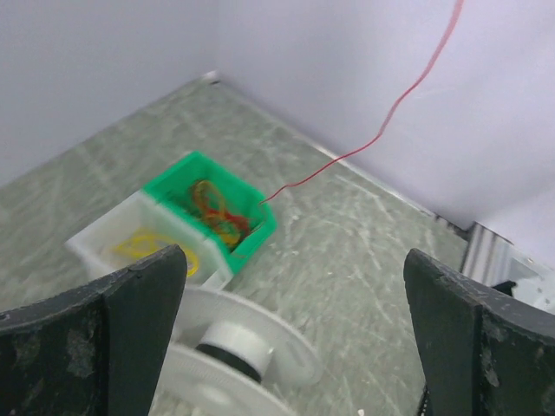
Is the distance from the camera to the point at (55,374) smaller than the distance from the camera to the point at (1,108)? -> Yes
Is the distance from the camera to the point at (162,201) smaller than the distance from the camera to the point at (519,341)? -> No
Is the distance from the camera to the point at (528,198) smaller than the distance from the camera to the point at (269,75)? -> Yes
For this image, determine the depth of the point at (70,211). (in millimeters) -> 606 mm from the camera.
Roughly how far is the point at (269,75) from the point at (528,198) in the actual scene (millimeters)? -> Best guess: 604 mm.
